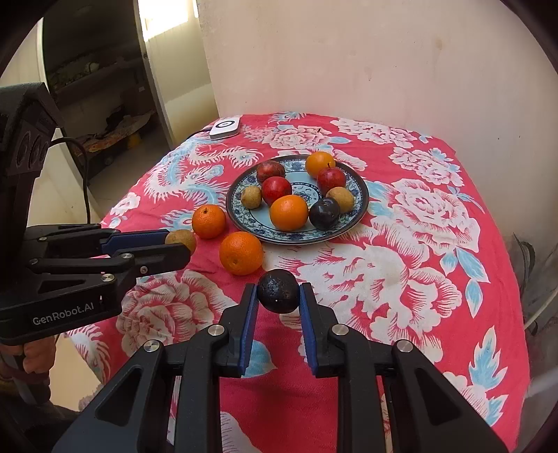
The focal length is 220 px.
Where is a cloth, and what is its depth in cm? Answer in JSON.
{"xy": [423, 271], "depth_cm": 15.2}
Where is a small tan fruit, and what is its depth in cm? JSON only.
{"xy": [341, 195], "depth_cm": 18.9}
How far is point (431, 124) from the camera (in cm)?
33.4
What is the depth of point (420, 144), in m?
0.324
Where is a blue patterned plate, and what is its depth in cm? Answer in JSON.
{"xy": [253, 221], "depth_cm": 20.9}
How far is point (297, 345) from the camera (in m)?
0.129
